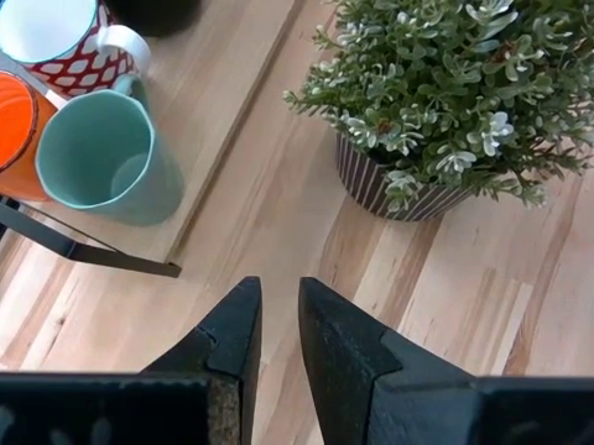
Prompt: How do I get my jaws over to the red-patterned white mug at (62, 37)? Need all three directions.
Response: 0.147 m left, 0.086 m up, 0.224 m forward

Prompt: In the left-right direction, how far is the teal mug at (105, 166) from the fingers?
Response: 0.135 m left

Prompt: sideways move needed to align with the wooden board at (501, 282)?
Response: 0.210 m right

Prompt: How much further along its pointing direction must the tool tip go to reach the level of the teal mug at (105, 166)?
Response: about 0.249 m

Prompt: How far is the wooden board at (501, 282) beyond where the jaws currently end, along the gripper axis?
Response: about 0.213 m

